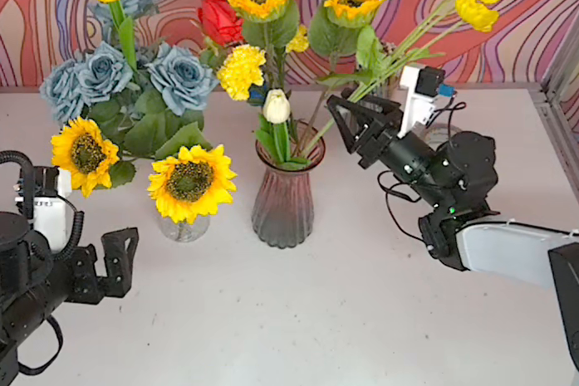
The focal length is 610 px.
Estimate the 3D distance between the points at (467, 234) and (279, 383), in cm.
34.7
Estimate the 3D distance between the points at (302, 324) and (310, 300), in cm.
3.8
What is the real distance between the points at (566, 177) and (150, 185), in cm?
82.7
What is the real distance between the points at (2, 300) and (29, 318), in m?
0.05
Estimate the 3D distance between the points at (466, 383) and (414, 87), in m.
0.44
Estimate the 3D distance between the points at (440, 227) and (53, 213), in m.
0.45
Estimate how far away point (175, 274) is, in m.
0.98
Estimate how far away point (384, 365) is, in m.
0.88
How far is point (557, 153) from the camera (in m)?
1.13
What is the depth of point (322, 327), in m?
0.92
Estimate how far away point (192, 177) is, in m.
0.66
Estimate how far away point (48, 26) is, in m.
1.15
